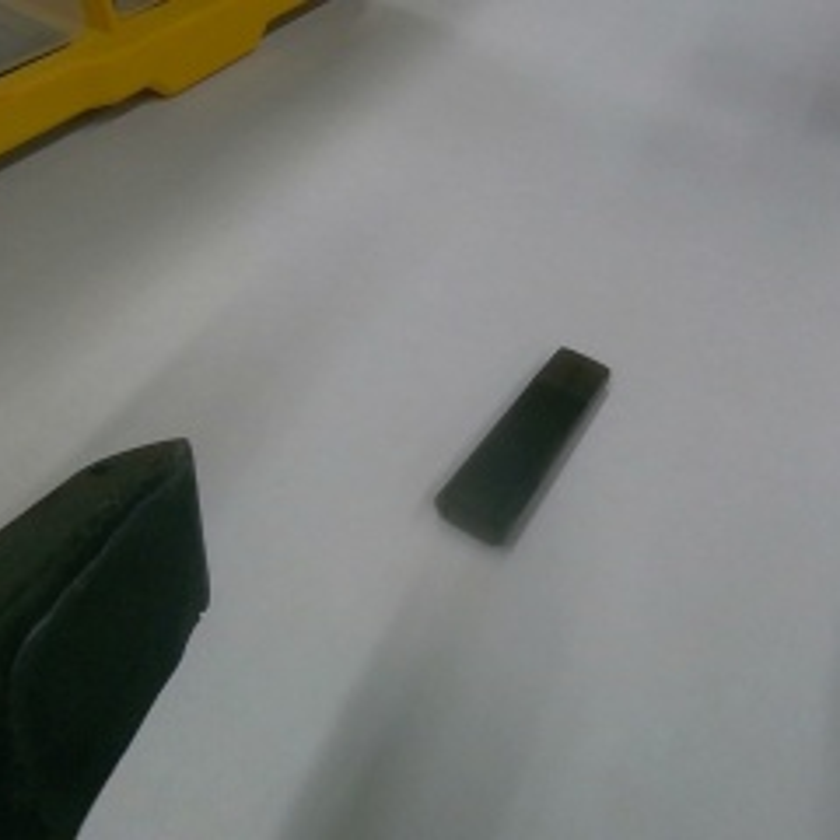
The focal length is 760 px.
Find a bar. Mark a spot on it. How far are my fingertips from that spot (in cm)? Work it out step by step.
Where the fingertips would meet: pixel (541, 470), depth ≈ 11.4 cm
Bar: pixel (523, 442), depth ≈ 18.5 cm
Forward = object depth - fingertip depth = 18.5 - 11.4 = 7.1 cm
Right of the fingertips ≈ 0.2 cm
Down from the fingertips ≈ -0.2 cm
Total distance = sqrt(forward^2 + right^2 + down^2) = sqrt(7.1^2 + 0.2^2 + (-0.2)^2) = 7.1 cm
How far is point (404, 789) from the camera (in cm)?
14.2
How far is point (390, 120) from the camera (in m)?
0.29
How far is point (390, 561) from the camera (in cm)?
17.2
